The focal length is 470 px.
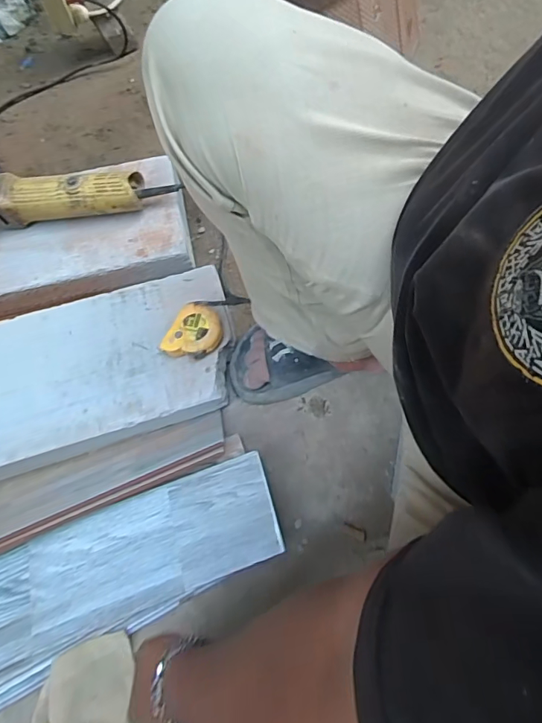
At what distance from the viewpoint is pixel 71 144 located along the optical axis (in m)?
0.898

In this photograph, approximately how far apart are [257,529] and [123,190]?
499 mm

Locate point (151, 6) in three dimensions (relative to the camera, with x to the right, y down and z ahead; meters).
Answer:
(-0.290, -0.852, 1.020)

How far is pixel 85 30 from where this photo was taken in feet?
3.223

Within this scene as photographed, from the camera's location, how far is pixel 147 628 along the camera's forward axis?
659 millimetres

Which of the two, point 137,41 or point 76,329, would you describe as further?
point 137,41

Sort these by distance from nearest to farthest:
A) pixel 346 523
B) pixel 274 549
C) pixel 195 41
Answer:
pixel 195 41 → pixel 274 549 → pixel 346 523

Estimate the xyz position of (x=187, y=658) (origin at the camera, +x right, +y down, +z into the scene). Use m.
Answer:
(-0.064, 0.235, 0.453)

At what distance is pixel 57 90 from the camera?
3.092 feet

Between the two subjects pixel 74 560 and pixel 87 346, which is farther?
pixel 87 346

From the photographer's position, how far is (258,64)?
328mm

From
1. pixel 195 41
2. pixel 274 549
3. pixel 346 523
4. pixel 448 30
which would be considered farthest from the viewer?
pixel 448 30

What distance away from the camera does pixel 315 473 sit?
27.03 inches

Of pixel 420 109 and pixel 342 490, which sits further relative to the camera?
pixel 342 490

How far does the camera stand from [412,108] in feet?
1.125

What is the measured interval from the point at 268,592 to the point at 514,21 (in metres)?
1.223

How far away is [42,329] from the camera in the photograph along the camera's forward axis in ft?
2.303

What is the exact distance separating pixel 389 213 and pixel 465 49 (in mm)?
859

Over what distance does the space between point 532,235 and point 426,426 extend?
16.3 centimetres

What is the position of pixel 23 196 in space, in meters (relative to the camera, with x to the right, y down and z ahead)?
(-0.360, -0.246, 0.693)

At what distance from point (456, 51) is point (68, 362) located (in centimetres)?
98.7

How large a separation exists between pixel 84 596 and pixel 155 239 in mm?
460

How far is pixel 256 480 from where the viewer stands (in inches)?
24.68
